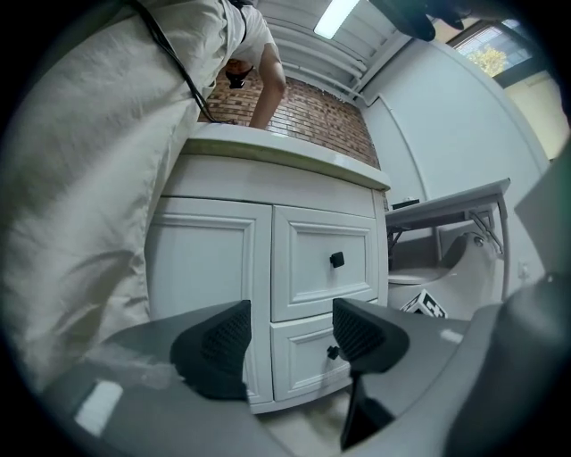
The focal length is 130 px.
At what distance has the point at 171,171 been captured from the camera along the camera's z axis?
0.205 meters

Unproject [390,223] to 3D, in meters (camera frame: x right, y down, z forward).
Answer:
(0.552, -0.030, 0.618)

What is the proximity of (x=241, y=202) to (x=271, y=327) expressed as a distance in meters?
0.241

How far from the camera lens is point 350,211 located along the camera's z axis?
1.047 feet

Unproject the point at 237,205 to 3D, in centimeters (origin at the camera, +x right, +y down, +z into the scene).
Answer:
(-9.1, -4.3, 23.8)

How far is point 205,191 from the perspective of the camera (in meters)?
0.223

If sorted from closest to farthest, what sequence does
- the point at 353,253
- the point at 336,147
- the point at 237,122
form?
1. the point at 353,253
2. the point at 237,122
3. the point at 336,147

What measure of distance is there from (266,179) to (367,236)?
0.285 m

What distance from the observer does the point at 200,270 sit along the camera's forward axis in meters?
0.202

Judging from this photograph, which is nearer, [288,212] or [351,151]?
[288,212]

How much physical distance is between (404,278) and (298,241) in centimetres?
58.9

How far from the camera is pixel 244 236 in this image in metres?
0.234

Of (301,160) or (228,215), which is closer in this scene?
(228,215)

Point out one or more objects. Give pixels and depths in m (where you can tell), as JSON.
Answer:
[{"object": "small black knob", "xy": [332, 352]}, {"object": "cabinet door", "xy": [210, 269], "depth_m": 0.208}]

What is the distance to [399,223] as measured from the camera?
594mm

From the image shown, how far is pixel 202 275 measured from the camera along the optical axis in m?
0.202

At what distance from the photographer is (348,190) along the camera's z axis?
0.329m

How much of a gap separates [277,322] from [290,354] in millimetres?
85
